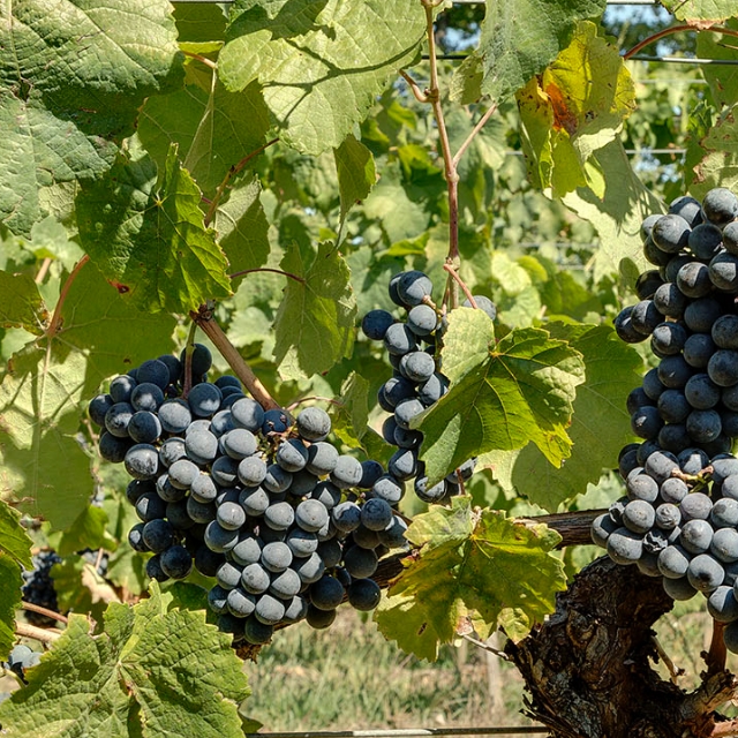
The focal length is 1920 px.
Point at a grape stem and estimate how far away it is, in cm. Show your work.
Pixel: (233, 359)
Endpoints: (197, 311), (272, 407)
Apparent span = √((272 - 197)² + (407 - 311)²) = 122 px
Real span ≈ 5.7 cm
Distance = focal length · real span / apparent span = 1920 · 5.7 / 122 = 89.7 cm
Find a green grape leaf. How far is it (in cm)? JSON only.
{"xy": [9, 23], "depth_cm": 76.8}
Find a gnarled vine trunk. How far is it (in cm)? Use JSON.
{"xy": [614, 684], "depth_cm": 97.9}
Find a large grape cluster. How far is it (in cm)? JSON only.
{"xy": [708, 404], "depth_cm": 85.1}
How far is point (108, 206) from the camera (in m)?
0.830
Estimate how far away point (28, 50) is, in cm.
77.0
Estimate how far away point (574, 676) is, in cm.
97.8
